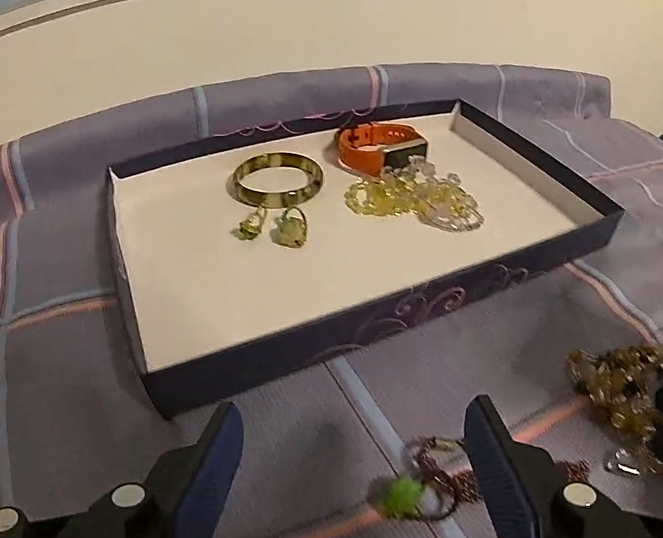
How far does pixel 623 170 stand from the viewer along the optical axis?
1.217 feet

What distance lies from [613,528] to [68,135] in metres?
0.401

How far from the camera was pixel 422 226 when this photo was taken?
27.5 centimetres

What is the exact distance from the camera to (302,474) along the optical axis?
156 mm

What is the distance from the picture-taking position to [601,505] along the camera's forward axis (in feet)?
0.207

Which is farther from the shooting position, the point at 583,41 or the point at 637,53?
the point at 637,53

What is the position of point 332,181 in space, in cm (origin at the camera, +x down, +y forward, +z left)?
(-6.1, 31.0, 0.0)

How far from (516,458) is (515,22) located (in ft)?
1.750

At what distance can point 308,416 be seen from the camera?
0.579 feet

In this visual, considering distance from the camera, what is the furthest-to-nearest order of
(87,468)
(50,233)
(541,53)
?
(541,53) > (50,233) > (87,468)

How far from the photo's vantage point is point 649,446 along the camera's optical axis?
0.503 feet

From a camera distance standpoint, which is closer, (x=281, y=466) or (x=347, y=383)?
(x=281, y=466)

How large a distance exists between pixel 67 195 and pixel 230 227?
0.573ft

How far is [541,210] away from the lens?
11.83 inches

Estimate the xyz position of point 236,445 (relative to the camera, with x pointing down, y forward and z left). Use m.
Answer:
(0.046, 0.111, 0.025)

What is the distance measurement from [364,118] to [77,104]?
243 mm

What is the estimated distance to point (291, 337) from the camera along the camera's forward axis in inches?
6.87
